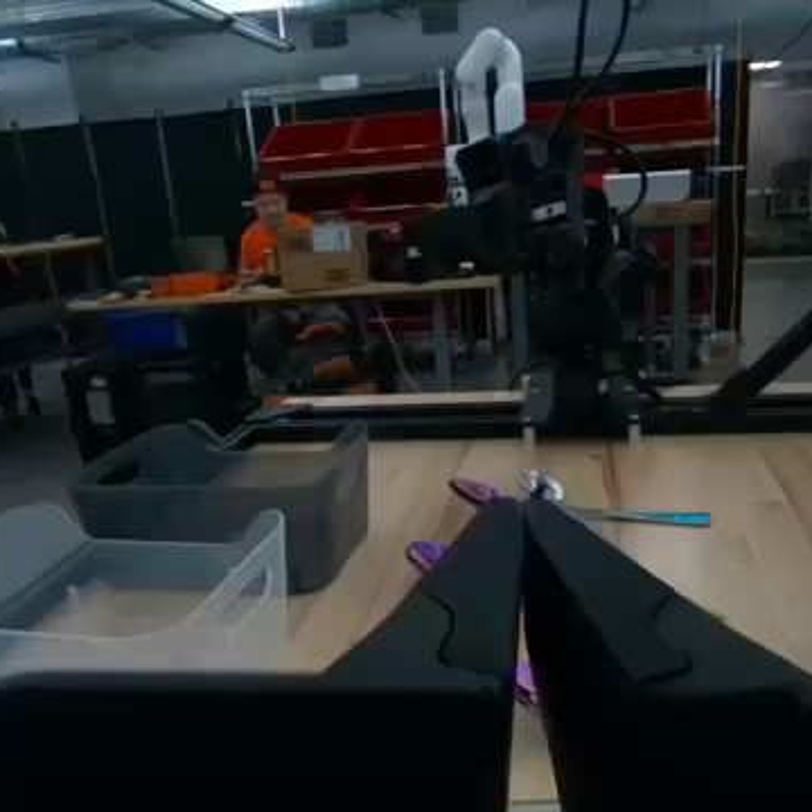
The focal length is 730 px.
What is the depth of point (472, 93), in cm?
255.8
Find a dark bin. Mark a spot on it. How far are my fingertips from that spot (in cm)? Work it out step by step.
Where the fingertips would meet: at (530, 540), depth ≈ 11.0 cm
Dark bin: at (149, 504), depth ≈ 50.1 cm
Forward = object depth − fingertip depth = 50.1 − 11.0 = 39.1 cm
Right of the fingertips ≈ -22.5 cm
Down from the fingertips ≈ 4.4 cm
Total distance = √(forward² + right² + down²) = √(39.1² + (-22.5)² + 4.4²) = 45.3 cm
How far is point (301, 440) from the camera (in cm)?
82.1
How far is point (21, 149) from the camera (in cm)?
430.6
